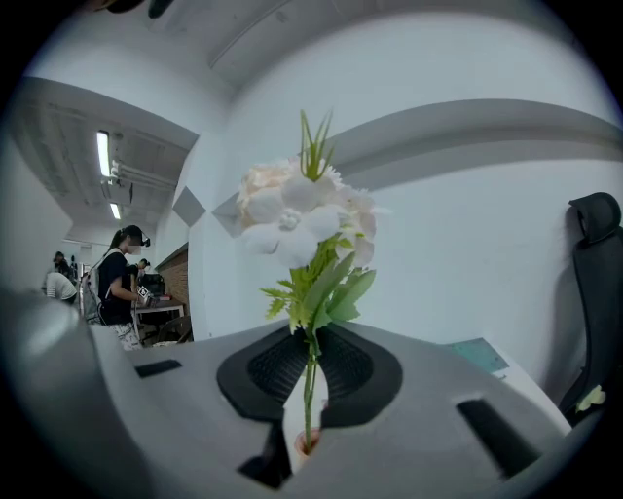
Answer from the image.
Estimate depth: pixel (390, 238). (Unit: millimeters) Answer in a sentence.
The distance from the camera to pixel (390, 238) is 445mm.
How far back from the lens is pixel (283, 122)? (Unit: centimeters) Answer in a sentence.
In this image, the depth of pixel (283, 122) is roughly 54.4cm.
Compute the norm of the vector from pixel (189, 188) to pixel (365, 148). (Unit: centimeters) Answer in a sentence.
In the real scene, pixel (189, 188) and pixel (365, 148) are separated by 96.8cm, point to point.
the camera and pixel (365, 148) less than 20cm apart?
No.
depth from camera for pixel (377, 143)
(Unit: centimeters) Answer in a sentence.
Measured from the camera, pixel (377, 143) is 43.9cm away.
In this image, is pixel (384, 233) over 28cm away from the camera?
Yes.
